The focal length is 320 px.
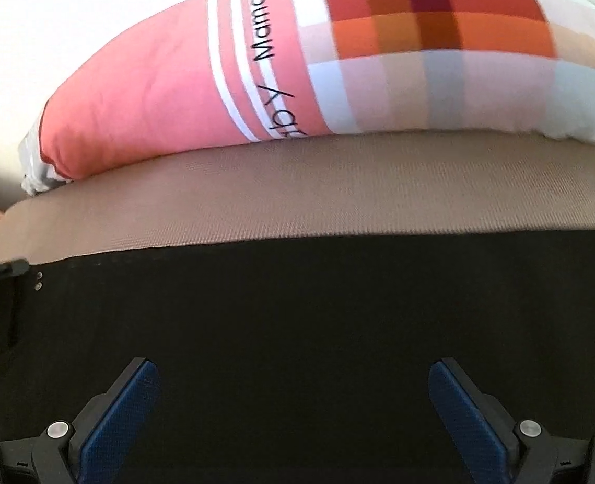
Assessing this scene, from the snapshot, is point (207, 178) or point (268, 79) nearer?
point (268, 79)

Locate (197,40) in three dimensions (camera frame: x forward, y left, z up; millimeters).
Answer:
(227, 84, 173)

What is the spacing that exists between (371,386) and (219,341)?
3.43 inches

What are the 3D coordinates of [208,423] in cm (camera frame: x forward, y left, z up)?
(14.2, 4.6, -9.2)

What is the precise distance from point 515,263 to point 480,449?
0.445 feet

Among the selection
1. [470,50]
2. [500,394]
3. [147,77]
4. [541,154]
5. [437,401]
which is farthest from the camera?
[147,77]

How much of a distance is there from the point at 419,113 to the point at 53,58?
466mm

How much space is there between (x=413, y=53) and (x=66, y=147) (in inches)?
15.34

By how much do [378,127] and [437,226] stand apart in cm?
10.3

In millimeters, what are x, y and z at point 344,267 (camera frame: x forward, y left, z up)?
(189, -28, -15)

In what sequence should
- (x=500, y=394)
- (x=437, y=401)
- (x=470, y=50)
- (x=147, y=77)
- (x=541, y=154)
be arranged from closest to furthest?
(x=437, y=401) → (x=500, y=394) → (x=470, y=50) → (x=541, y=154) → (x=147, y=77)

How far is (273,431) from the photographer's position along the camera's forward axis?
0.135 m

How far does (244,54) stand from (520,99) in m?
0.217

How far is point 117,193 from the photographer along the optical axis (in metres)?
0.315

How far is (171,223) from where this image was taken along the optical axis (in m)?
0.257

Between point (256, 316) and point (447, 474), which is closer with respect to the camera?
point (447, 474)

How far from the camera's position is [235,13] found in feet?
0.695

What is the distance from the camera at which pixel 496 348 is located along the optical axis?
136 mm

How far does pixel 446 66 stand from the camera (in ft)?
0.616

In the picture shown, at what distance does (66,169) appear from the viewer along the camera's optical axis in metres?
0.344

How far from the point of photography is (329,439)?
0.418 feet

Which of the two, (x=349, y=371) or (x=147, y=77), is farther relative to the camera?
(x=147, y=77)

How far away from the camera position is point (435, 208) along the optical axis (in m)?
0.207
